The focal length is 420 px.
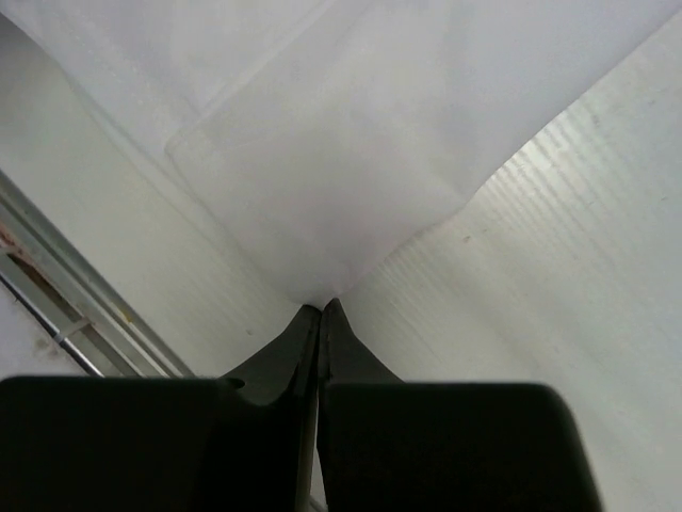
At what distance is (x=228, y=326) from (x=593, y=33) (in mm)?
181

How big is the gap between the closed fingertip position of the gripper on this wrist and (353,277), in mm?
29

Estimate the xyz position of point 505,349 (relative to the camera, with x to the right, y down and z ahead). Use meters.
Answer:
(0.067, 0.036, 0.170)

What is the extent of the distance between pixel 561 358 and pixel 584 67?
110mm

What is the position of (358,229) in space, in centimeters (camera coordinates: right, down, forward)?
(0.7, -1.3, 16.9)

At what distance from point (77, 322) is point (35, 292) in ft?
0.084

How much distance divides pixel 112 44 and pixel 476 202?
0.529 feet

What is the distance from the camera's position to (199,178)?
17.6 centimetres

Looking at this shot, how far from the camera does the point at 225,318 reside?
187 millimetres

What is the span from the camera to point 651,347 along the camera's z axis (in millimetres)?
161

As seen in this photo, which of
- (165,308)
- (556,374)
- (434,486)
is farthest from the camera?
(165,308)

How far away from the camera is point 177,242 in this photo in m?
0.183

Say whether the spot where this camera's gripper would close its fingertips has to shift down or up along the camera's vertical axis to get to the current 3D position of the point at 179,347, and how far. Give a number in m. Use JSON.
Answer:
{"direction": "down", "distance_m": 0.023}

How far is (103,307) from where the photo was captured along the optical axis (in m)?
0.199

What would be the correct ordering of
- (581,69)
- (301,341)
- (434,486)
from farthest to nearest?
(581,69) > (301,341) > (434,486)

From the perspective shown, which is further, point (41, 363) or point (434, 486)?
point (41, 363)

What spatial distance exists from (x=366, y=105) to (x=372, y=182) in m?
0.030

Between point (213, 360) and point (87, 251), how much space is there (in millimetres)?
77

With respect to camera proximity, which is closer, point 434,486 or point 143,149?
point 434,486

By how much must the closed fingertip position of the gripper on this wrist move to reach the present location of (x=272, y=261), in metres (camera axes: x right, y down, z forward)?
(-0.023, -0.017, 0.028)

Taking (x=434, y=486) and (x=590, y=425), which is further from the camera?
(x=590, y=425)

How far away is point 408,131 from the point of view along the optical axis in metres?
0.159

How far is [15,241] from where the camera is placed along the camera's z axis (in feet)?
0.653

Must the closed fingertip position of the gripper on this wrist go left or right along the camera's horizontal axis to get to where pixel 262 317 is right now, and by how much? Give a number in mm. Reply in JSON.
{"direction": "left", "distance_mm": 28}

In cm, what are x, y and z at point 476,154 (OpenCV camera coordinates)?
(5.1, -4.1, 15.7)

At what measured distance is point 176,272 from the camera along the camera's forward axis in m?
0.186

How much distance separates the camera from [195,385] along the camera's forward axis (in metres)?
0.034
